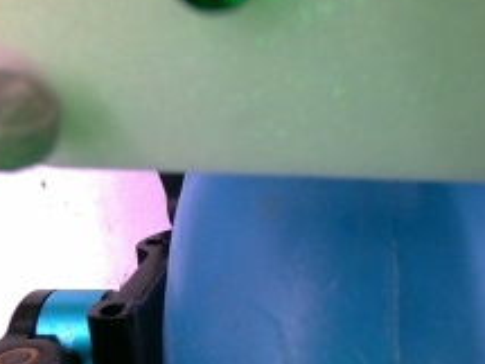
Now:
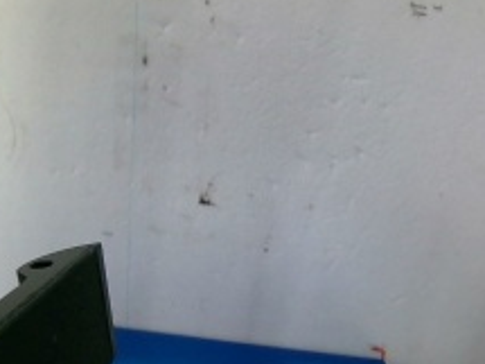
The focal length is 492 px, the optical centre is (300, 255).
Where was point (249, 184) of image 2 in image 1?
hidden
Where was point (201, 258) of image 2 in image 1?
hidden
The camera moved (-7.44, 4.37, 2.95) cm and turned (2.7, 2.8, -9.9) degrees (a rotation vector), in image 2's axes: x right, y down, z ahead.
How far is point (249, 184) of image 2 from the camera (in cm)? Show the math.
In image 1: hidden, so can't triangulate
Depth by eye ≈ 26.2 cm
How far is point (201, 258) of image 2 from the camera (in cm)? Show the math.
In image 1: hidden, so can't triangulate
Depth by eye ≈ 27.4 cm
